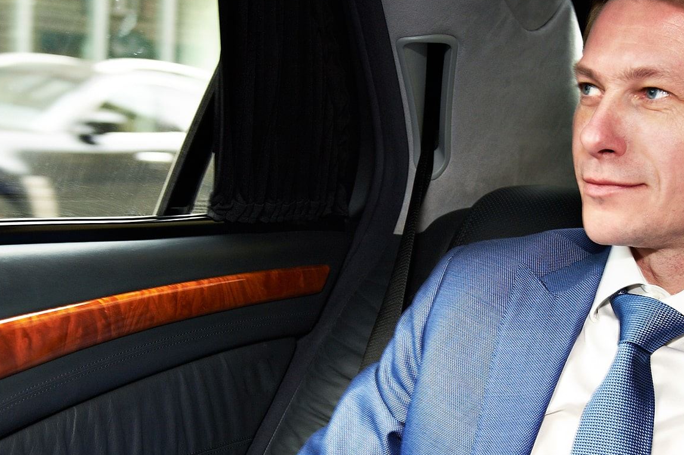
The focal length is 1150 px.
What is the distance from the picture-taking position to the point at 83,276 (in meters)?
1.75

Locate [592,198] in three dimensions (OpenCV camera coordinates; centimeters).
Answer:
(31, -3, 143)

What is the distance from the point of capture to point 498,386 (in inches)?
55.3

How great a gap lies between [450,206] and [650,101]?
0.89 metres

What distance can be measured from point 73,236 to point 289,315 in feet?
1.60

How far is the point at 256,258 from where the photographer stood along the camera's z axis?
2084 millimetres

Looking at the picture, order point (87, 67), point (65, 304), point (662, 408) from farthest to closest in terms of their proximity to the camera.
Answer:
point (87, 67)
point (65, 304)
point (662, 408)

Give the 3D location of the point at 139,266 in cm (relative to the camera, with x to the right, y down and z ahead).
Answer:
(-32, 6, 185)

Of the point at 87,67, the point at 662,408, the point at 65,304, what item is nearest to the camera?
the point at 662,408

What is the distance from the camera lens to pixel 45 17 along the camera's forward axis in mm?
1956

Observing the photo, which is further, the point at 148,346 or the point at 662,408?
the point at 148,346

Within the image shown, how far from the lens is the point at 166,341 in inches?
74.2

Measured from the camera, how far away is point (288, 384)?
2.14 meters

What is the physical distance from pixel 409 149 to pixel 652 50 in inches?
34.0

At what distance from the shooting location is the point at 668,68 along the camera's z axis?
143cm

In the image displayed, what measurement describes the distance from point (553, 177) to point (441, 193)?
0.32m

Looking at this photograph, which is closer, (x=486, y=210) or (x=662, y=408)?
(x=662, y=408)

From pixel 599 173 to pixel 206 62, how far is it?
0.93m

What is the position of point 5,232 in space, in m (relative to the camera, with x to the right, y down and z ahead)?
(-0.50, 0.01, 1.72)

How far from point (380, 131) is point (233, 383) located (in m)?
0.57

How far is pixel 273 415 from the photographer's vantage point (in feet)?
6.92

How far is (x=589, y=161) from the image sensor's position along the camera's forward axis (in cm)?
143
